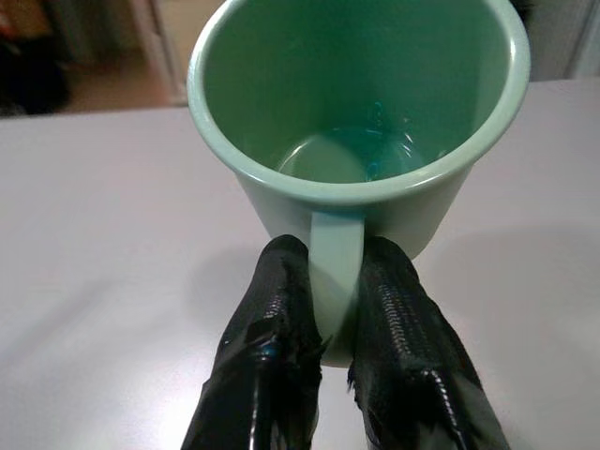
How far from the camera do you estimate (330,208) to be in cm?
7.9

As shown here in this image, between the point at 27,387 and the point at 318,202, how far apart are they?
274 mm

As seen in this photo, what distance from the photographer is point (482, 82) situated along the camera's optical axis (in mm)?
100

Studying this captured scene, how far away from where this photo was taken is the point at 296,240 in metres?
0.087

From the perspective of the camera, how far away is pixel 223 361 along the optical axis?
0.201 feet

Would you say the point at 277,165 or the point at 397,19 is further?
the point at 277,165

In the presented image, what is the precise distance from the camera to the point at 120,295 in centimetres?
30.8

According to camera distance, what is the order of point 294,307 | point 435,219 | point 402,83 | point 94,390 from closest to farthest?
point 294,307, point 435,219, point 402,83, point 94,390

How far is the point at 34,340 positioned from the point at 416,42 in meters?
0.315

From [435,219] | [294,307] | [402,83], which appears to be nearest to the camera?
[294,307]

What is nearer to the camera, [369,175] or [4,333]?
[369,175]

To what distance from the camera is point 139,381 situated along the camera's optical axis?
9.68 inches

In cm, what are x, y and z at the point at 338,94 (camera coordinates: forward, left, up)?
(15.5, -1.6, 5.2)

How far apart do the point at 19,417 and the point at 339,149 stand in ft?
0.819

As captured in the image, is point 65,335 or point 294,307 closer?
point 294,307

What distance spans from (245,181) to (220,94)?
1.52 inches

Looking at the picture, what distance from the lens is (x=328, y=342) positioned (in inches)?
2.94

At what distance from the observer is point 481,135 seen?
0.253 ft

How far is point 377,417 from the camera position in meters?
0.064

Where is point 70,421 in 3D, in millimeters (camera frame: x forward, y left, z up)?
(227, 138, -120)

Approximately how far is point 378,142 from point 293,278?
0.111 metres

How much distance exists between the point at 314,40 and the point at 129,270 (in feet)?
0.897

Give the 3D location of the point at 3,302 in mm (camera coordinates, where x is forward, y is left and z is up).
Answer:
(310, 243, -67)
